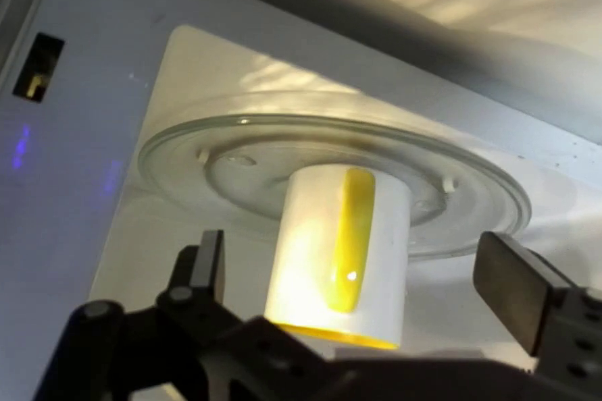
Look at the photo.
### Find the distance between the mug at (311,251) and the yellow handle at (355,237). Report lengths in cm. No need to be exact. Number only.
3

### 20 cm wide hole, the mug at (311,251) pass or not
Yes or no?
Yes.

